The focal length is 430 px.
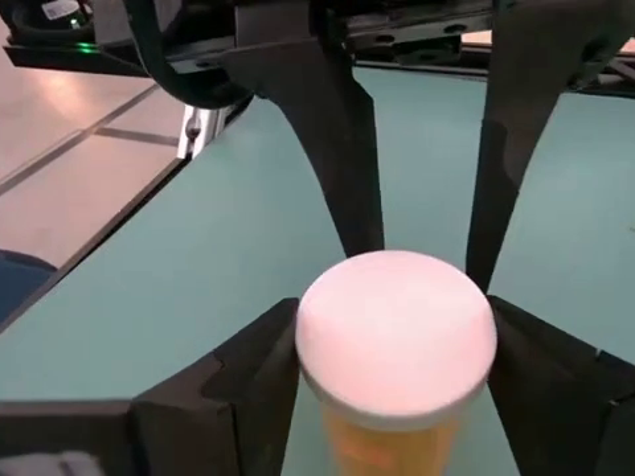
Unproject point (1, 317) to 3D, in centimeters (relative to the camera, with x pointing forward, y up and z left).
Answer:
(42.9, -7.7, 30.3)

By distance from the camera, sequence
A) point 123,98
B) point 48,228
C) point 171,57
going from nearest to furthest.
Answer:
1. point 171,57
2. point 48,228
3. point 123,98

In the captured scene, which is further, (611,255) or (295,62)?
(611,255)

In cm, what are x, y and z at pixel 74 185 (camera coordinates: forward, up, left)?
(177.3, 20.9, 96.9)

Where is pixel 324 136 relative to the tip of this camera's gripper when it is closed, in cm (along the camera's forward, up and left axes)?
(0.8, 4.6, 1.6)

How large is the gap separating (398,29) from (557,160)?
6.22 inches

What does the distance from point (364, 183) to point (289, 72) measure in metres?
0.035

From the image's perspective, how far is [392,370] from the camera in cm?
8.4

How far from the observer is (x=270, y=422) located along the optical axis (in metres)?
0.077

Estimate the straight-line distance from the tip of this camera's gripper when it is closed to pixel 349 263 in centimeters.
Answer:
1.6

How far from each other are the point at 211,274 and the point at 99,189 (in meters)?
1.747

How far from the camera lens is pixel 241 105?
0.315 meters

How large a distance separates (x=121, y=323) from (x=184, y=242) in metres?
0.049

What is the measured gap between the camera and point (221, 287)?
0.621 feet

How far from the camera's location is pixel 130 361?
0.166 meters

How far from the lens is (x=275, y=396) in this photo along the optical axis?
8.0cm

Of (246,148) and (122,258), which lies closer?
(122,258)

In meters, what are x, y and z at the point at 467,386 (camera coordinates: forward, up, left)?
(0.080, -0.029, -0.029)

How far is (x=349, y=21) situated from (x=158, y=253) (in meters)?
0.141

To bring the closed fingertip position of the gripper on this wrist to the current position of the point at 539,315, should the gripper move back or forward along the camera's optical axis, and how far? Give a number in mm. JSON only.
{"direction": "forward", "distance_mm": 53}

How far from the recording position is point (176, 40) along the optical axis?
124 mm

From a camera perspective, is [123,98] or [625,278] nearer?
[625,278]

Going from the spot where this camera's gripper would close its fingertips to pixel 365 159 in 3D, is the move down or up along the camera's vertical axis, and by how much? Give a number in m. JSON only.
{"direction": "up", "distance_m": 0.041}

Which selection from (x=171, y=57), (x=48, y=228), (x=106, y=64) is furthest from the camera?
(x=48, y=228)

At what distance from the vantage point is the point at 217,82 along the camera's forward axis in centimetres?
13.6

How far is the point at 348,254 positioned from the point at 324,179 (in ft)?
0.074

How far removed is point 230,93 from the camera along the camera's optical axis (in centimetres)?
14.2
